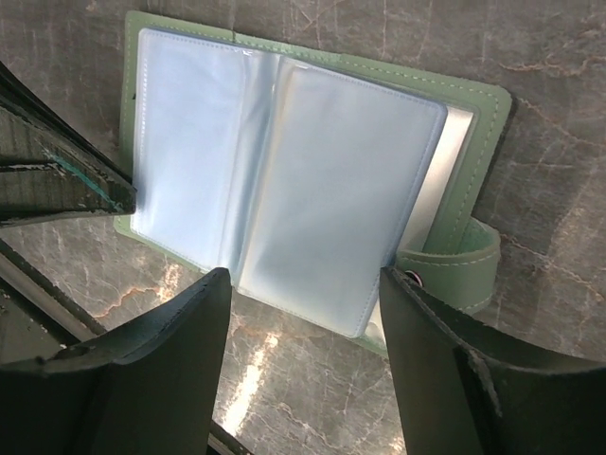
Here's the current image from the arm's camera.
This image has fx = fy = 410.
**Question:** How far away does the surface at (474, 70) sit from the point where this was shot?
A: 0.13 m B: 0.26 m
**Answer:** A

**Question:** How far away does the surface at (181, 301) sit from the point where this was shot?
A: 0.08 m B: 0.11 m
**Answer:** B

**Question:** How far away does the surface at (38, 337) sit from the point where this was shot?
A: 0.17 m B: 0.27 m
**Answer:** B

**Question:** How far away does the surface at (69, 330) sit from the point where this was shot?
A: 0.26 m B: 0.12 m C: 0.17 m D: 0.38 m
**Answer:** A

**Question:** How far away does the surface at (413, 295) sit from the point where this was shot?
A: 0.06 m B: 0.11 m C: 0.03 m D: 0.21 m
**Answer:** B

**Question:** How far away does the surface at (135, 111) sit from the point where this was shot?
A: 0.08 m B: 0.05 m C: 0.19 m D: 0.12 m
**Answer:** C

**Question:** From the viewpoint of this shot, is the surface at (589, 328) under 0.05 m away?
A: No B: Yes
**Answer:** A

